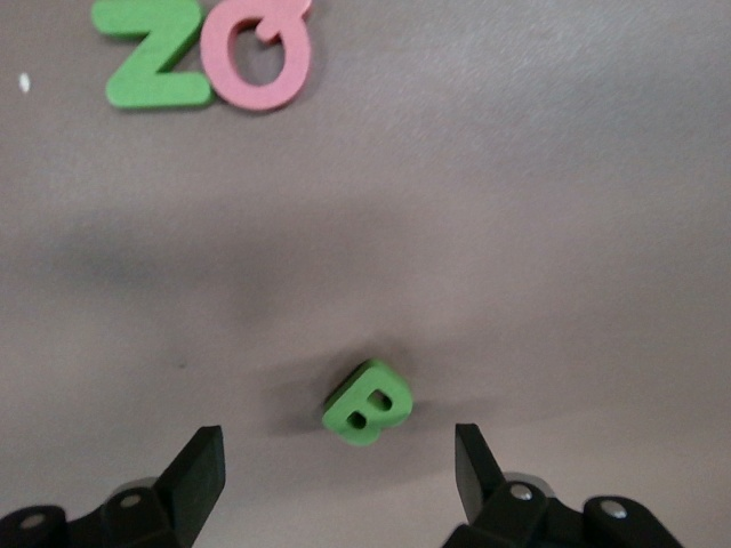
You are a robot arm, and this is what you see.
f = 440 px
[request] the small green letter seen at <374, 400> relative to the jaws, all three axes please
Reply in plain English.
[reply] To bring the fingertips to the small green letter seen at <374, 400>, the gripper must move 0.013 m right, 0.014 m up and 0.000 m back.
